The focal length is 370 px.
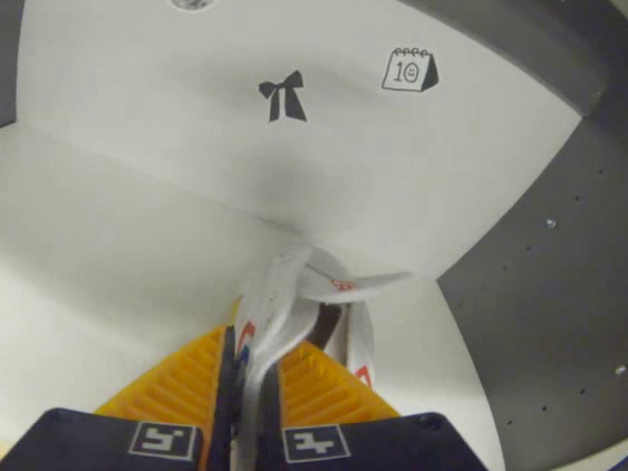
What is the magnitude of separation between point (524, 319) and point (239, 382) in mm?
216

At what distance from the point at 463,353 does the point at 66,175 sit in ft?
1.244

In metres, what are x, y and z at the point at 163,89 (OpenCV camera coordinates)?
(-0.113, -0.125, 0.233)

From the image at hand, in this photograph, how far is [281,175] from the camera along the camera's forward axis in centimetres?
28.7

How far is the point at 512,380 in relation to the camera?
209 millimetres

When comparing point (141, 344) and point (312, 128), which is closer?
point (141, 344)

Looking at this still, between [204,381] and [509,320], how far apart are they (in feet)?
0.771

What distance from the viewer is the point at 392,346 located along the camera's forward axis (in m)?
0.258

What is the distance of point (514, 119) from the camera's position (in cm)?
23.5

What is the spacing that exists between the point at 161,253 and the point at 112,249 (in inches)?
1.36

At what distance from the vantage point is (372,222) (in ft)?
1.042

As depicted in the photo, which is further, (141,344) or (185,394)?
(141,344)

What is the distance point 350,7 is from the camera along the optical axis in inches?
7.35

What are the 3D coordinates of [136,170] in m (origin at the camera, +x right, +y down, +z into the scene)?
(-0.160, -0.065, 0.289)

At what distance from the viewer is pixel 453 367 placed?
26.5cm

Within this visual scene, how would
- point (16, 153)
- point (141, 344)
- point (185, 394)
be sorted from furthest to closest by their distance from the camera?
point (16, 153) > point (141, 344) > point (185, 394)

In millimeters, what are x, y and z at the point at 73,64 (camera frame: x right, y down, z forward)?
(-196, -158, 212)

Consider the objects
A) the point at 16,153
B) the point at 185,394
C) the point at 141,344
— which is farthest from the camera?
the point at 16,153

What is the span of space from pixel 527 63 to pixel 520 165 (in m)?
0.098

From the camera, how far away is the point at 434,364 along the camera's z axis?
260 millimetres

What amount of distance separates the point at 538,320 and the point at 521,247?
7.8cm

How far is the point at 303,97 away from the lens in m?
0.237

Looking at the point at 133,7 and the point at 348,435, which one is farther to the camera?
the point at 133,7
